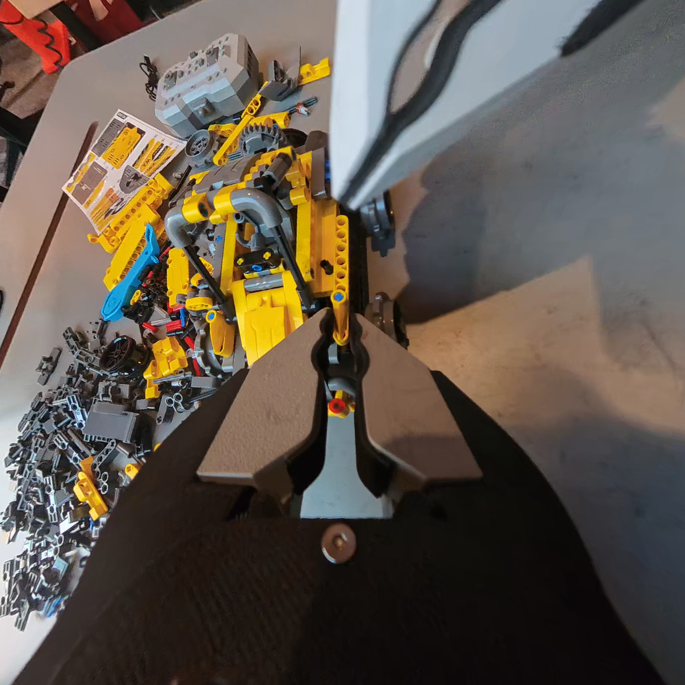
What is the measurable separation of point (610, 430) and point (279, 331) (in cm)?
16.2

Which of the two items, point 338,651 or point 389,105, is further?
point 389,105

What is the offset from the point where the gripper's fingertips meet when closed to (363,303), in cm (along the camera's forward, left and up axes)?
(2.2, -1.3, 0.9)

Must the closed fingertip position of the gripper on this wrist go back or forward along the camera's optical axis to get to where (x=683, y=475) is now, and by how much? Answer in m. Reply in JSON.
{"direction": "back", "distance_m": 0.032}

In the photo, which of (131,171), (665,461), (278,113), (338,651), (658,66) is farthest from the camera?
(131,171)

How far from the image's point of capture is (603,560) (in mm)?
123

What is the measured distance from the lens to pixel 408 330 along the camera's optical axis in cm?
17.6

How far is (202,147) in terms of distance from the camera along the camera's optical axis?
274 millimetres

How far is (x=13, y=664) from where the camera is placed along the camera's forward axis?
0.715ft

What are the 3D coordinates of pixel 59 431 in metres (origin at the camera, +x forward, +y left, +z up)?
(0.249, 0.245, -0.077)

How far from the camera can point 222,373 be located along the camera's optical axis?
6.90 inches

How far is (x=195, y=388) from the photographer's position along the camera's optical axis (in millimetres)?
217

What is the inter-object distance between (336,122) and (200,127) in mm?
286

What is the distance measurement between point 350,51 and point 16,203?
593 mm

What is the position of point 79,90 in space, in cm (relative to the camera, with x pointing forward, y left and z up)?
(43.3, 39.7, 38.0)

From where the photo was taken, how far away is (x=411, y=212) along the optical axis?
0.637 feet

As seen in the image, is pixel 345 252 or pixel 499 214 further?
pixel 499 214

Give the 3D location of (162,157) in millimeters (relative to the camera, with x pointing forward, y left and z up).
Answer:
(305, 190, 196)

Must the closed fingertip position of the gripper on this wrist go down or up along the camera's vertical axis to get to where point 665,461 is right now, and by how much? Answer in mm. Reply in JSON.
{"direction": "down", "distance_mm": 66}

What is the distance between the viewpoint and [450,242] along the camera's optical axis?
0.18 meters

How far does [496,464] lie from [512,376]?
0.10 meters

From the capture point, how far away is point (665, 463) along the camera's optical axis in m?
0.12

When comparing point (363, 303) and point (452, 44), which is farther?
point (363, 303)

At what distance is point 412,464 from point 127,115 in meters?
0.52

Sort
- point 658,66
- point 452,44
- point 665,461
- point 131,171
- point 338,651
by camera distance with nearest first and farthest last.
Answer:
point 338,651 < point 452,44 < point 665,461 < point 658,66 < point 131,171

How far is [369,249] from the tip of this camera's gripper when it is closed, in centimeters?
6.9

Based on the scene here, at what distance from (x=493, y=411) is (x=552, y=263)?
87 millimetres
